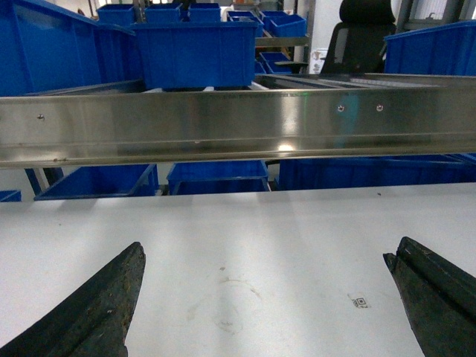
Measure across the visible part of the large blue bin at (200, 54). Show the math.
True size ≈ 31.1 cm
Edges: (141, 56), (253, 53)
Size in the image = √((253 - 141)² + (56 - 53)²) = 112 px
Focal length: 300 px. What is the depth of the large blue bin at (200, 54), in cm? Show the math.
Distance from the camera = focal length · true size / size in the image = 300 · 31.1 / 112 = 83.3 cm
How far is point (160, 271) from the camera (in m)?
0.37
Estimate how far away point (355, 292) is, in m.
0.34
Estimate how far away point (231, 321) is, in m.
0.31
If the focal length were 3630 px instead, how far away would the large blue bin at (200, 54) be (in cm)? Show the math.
Distance from the camera = focal length · true size / size in the image = 3630 · 31.1 / 112 = 1008.0 cm
